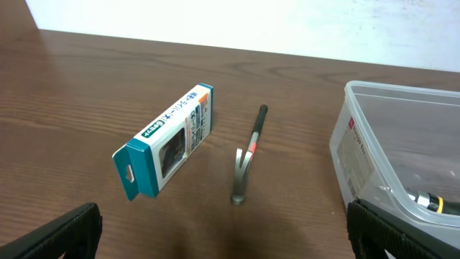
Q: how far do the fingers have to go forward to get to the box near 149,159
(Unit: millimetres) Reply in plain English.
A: The fingertips would come level with the box near 149,159 after a forward move of 118 mm.
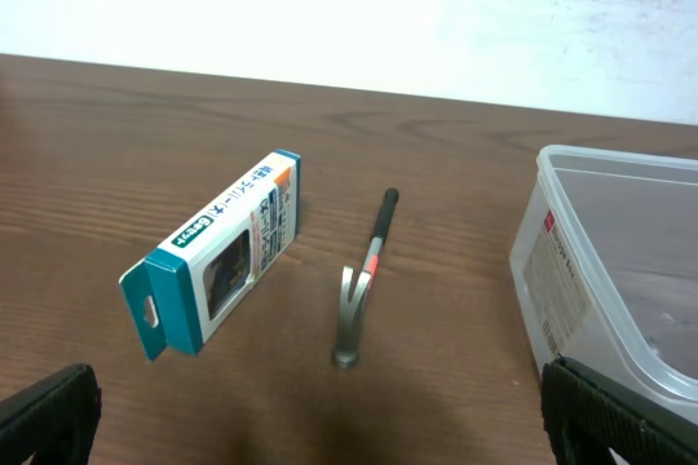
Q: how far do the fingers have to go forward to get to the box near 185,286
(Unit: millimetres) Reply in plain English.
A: The fingertips would come level with the box near 185,286 after a forward move of 118 mm.
